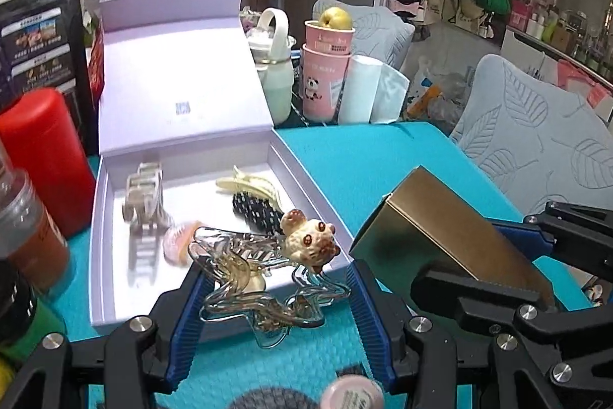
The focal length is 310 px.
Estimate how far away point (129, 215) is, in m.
0.249
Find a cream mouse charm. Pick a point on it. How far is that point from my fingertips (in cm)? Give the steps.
Where the fingertips would meet: at (276, 264), depth ≈ 13.1 cm
Cream mouse charm: at (310, 246), depth ≈ 10.1 cm
Ahead = object depth - fingertip depth = 10.1 - 13.1 = -3.0 cm
Right of the fingertips ≈ 1.1 cm
Down from the fingertips ≈ -1.4 cm
Distance = √(ahead² + right² + down²) = √((-3.0)² + 1.1² + (-1.4)²) = 3.5 cm
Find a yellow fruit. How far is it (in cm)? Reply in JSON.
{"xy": [335, 18], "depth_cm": 43.9}
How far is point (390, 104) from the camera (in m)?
0.517
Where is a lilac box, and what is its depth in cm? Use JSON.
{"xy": [182, 103], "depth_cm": 37.3}
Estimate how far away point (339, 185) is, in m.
0.403
